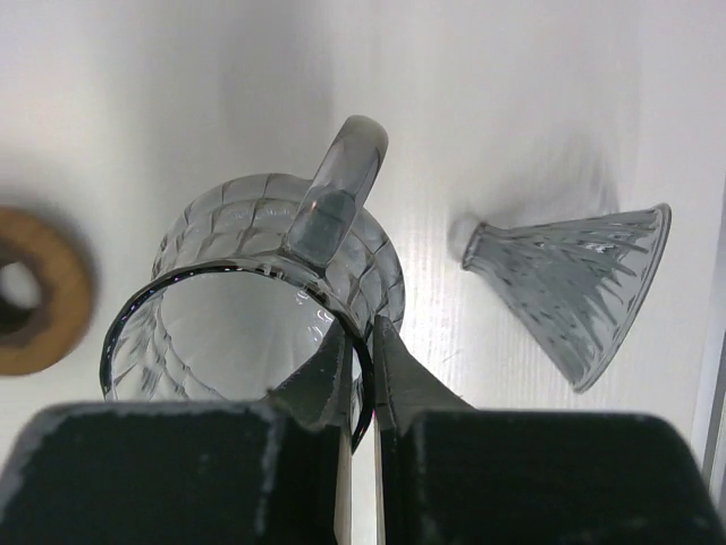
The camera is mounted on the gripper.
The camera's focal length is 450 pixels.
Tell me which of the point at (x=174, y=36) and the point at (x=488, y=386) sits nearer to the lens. The point at (x=174, y=36)
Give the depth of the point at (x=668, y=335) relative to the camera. 11.5 inches
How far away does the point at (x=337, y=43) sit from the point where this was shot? 9.8 inches
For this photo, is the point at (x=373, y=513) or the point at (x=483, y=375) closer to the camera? The point at (x=373, y=513)
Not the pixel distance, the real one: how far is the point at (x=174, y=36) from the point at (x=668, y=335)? 14.1 inches
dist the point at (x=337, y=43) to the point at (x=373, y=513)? 9.7 inches
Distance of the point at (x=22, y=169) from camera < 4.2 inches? No
